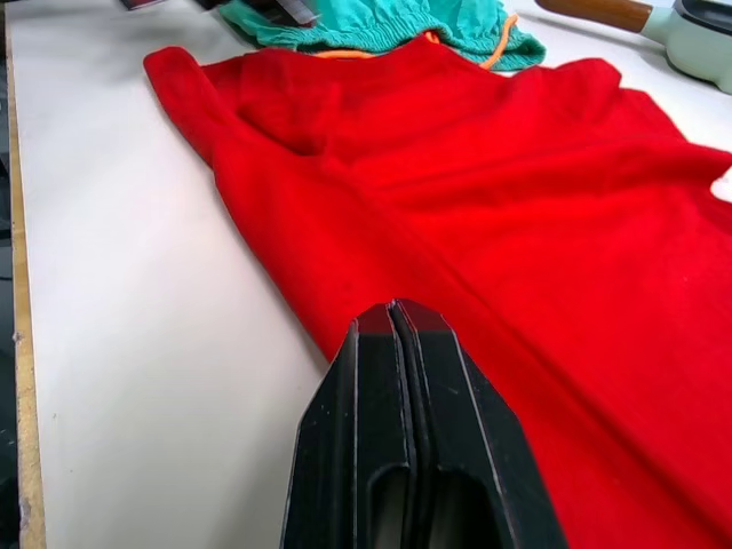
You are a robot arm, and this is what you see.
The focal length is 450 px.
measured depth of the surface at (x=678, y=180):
264 mm.
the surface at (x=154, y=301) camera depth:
159 mm.
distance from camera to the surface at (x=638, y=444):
139 mm.
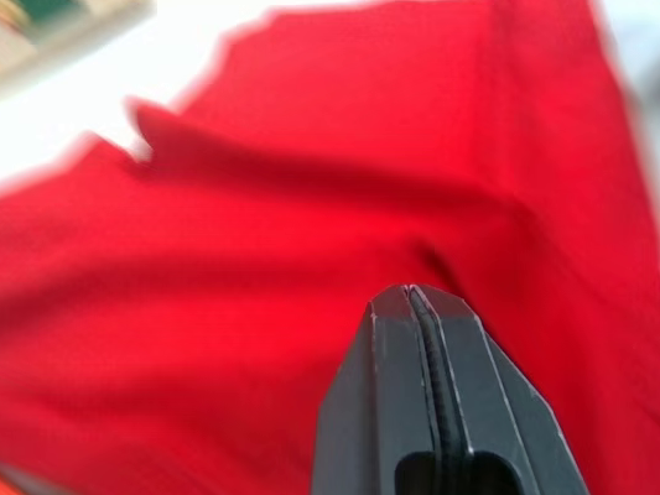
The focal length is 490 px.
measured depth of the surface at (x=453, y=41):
262 mm.
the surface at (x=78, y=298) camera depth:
184 mm.
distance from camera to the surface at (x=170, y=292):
178 mm.
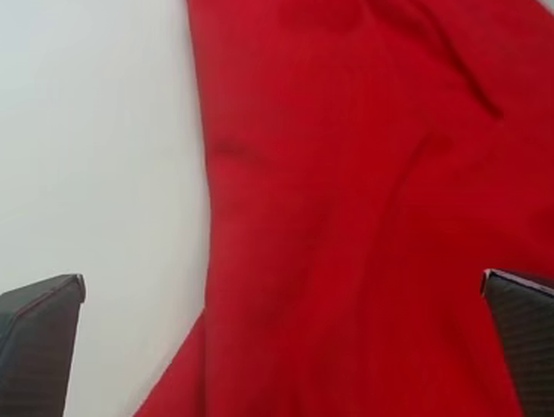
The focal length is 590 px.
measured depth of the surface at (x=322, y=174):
223 mm.
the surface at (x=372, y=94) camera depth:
265 mm.
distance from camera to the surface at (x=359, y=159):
233 mm.
